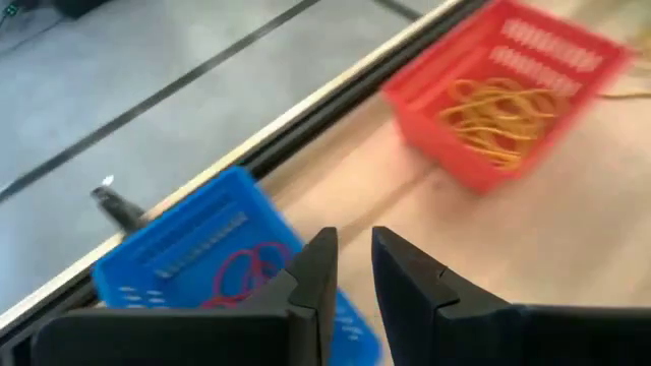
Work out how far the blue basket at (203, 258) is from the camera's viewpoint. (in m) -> 0.26 meters.
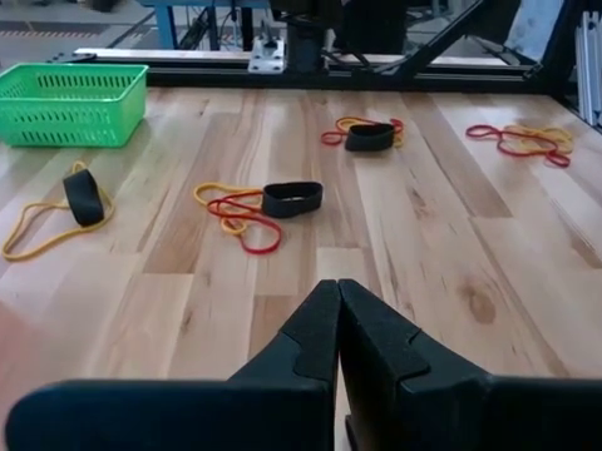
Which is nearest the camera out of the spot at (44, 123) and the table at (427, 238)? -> The table at (427, 238).
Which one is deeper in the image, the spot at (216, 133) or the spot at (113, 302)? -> The spot at (216, 133).
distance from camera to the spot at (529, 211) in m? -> 0.36 meters.
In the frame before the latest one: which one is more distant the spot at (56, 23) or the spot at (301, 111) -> The spot at (56, 23).
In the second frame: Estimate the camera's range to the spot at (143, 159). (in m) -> 0.42 meters.
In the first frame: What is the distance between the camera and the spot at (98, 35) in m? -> 1.96 meters.
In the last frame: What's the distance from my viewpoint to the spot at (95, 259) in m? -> 0.30 meters.
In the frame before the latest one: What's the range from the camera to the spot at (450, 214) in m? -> 0.25 meters.
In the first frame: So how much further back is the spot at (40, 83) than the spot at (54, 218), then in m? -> 0.44 meters.
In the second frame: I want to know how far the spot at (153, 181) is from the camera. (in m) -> 0.39 meters.
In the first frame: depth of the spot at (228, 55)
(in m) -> 1.73 meters.
